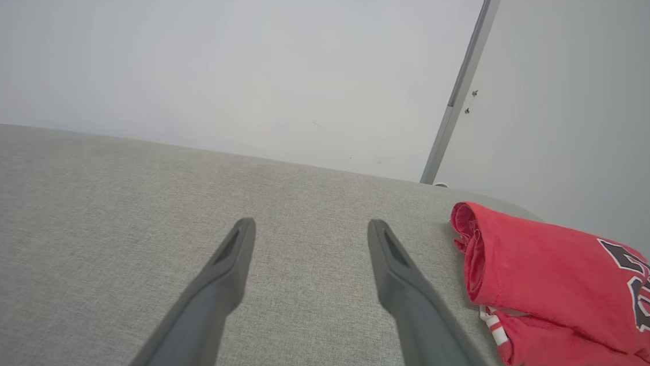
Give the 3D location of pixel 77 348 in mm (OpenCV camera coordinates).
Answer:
(-163, 110, 171)

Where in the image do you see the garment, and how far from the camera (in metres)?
[550,282], 0.249 metres

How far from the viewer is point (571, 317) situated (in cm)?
23.1

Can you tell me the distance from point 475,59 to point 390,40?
6.62 inches

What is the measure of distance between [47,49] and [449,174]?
87.7cm

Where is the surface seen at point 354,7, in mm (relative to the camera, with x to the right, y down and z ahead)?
(50, -308, 489)

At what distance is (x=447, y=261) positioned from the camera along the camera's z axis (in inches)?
11.03

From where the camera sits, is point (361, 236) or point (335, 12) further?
point (335, 12)

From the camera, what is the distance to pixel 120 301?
0.199 metres

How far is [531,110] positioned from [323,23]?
46.7cm

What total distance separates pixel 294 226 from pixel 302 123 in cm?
34.3

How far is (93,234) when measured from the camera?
0.246 meters

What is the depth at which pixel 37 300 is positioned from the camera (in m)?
0.191

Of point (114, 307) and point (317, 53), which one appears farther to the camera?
point (317, 53)

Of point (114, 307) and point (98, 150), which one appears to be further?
point (98, 150)

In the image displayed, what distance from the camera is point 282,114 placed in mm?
577

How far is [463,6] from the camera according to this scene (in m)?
0.490

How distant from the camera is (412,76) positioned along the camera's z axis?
0.547 metres
